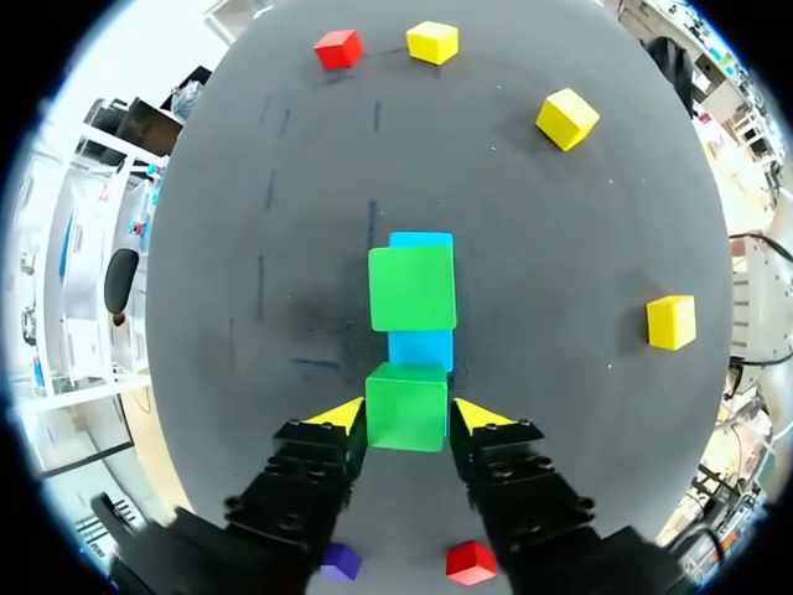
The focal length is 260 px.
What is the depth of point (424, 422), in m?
0.089
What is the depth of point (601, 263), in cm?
13.3
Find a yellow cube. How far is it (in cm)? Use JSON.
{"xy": [568, 118], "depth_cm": 10.8}
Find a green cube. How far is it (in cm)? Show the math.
Pixel: (411, 278)
Edges: (369, 290), (453, 286)
Span in pixels = sqrt((453 - 369)**2 + (290 - 286)**2) = 84 px
Real span ~ 2.9 cm
Depth = focal length * real span / span in pixels = 260 * 2.9 / 84 = 9.0 cm
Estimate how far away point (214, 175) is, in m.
0.174
